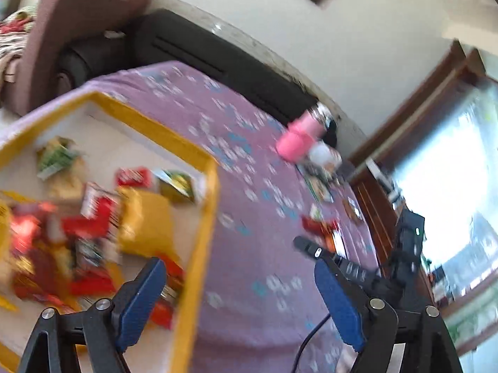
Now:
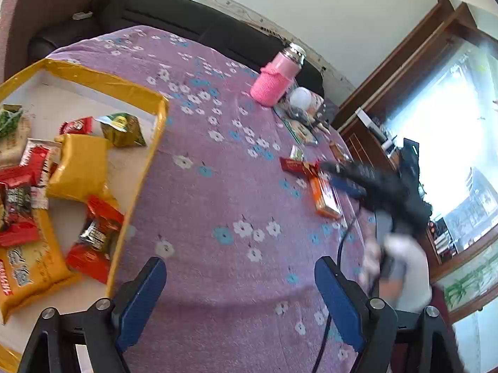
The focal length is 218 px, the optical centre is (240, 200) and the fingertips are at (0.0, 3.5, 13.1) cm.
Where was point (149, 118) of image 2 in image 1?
[197, 175]
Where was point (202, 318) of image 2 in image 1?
[245, 357]
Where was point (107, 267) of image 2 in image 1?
[171, 314]
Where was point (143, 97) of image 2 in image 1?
[195, 155]
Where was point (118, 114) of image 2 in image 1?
[176, 173]
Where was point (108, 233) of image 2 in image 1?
[175, 288]
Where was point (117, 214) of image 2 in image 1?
[180, 270]
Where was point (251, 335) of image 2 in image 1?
[279, 371]
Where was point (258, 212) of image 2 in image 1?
[285, 268]
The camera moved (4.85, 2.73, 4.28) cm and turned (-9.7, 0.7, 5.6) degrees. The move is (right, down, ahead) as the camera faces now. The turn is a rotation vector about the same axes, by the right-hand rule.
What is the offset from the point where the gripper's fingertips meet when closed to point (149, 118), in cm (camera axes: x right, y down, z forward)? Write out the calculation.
Same point in image 1: (197, 175)
Lens distortion: too large to triangulate
Depth by eye ≈ 26.1 cm
Right of the camera ≈ -12.3 cm
Down from the camera ≈ -11.1 cm
Offset = (right, down, depth) - fingertips = (-12.3, -11.1, 26.1) - (0.0, 3.5, 13.1) = (-12.3, -14.6, 13.0) cm
Between the fingers? no
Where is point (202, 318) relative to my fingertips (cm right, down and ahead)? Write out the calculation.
Same point in image 1: (245, 357)
Lens distortion: too large to triangulate
Depth by eye ≈ 16.5 cm
Right of the camera ≈ -3.2 cm
Down from the camera ≈ 10.2 cm
Offset = (right, down, depth) - fingertips = (-3.2, 10.2, 16.5) - (0.0, 3.5, 13.1) = (-3.2, 6.7, 3.4) cm
Between the fingers? no
